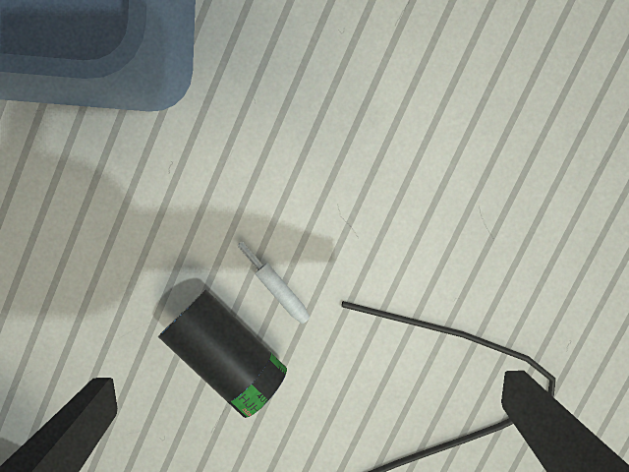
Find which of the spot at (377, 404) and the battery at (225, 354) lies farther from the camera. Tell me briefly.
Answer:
The spot at (377, 404) is further.
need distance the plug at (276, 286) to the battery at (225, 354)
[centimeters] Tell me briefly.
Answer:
Somewhere around 4.3cm.
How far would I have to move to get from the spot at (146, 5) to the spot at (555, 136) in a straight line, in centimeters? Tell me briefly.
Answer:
Just about 20.9cm.
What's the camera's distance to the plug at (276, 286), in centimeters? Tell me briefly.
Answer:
The plug at (276, 286) sits about 21.5cm away.
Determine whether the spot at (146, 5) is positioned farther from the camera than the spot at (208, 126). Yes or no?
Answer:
No.
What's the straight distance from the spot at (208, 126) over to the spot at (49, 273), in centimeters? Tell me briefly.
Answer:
approx 11.9cm
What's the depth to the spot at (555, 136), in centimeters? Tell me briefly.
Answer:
Depth: 22.0cm.
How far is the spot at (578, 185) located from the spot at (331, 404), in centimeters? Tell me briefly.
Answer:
approx 18.7cm
